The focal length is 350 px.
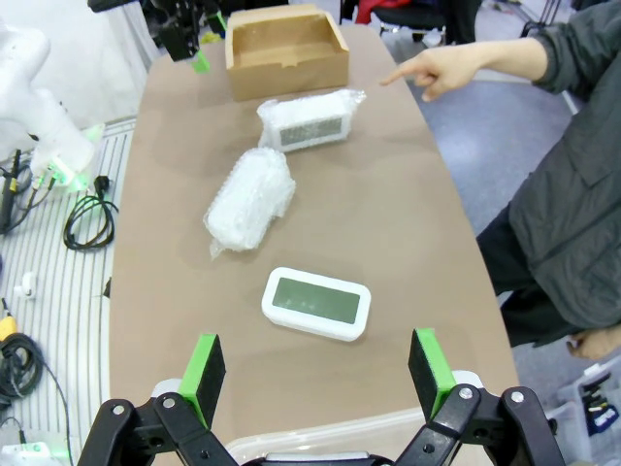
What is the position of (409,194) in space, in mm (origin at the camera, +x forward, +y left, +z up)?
(570, -165, 76)

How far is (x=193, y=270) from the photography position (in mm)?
522

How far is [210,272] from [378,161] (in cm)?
34.1

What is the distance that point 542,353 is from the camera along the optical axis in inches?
50.98

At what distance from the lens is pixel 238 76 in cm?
63.2

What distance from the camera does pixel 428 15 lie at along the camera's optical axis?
177.2 centimetres

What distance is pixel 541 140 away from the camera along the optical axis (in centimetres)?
186.0

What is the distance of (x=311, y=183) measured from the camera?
1.921 feet

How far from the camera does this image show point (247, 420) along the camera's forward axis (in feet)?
1.375

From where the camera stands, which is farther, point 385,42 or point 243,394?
point 385,42

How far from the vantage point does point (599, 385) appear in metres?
1.108

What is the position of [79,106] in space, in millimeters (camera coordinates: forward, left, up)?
(1656, 1365, 789)

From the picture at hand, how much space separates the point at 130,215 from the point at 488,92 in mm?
2335

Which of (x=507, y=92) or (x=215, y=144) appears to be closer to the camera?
(x=215, y=144)

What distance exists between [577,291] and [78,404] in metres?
0.969

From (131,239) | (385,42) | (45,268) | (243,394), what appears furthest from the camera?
(385,42)

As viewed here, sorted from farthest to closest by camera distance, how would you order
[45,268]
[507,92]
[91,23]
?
1. [507,92]
2. [91,23]
3. [45,268]

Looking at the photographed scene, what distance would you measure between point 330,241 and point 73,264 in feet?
1.960

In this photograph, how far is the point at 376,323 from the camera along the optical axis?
0.475 meters

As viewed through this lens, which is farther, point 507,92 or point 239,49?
point 507,92

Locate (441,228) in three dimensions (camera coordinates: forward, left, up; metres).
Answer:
(0.539, -0.210, 0.019)

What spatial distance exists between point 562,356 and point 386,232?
139.7 centimetres

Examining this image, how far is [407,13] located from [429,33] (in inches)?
25.41
